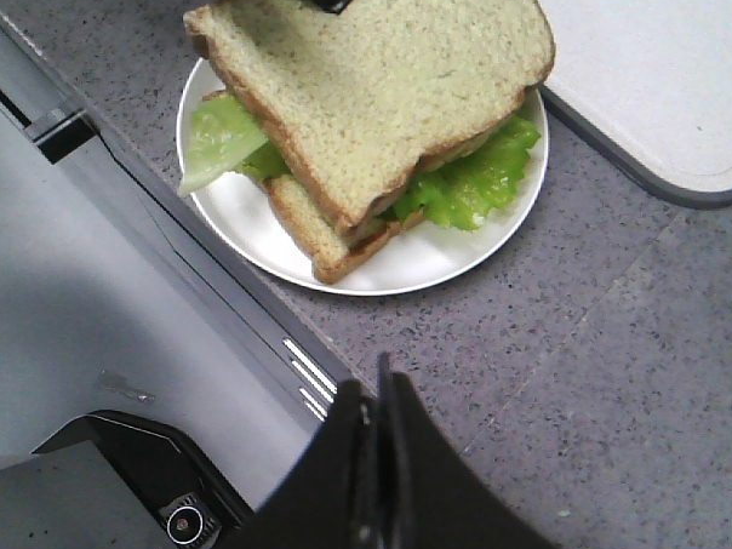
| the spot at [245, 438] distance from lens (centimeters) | 107.7 |
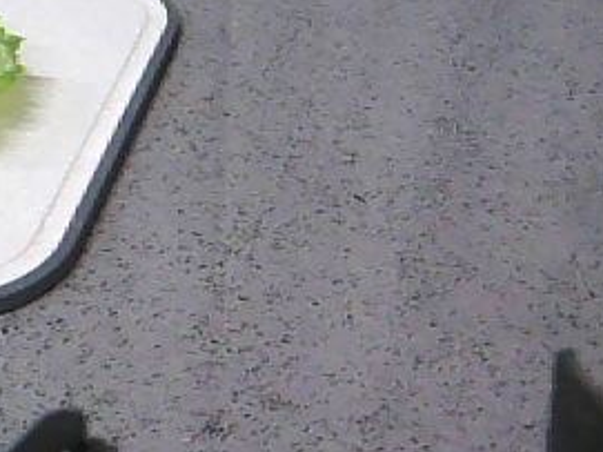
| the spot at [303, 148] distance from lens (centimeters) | 47.8 |
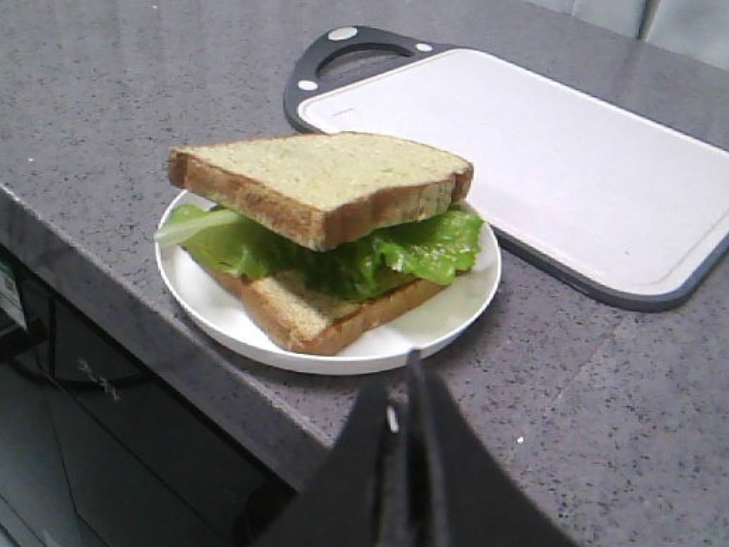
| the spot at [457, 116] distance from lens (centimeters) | 54.5 |
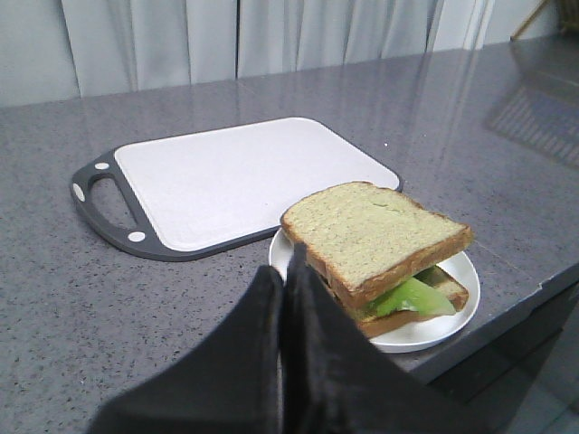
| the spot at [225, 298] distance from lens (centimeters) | 37.6 |
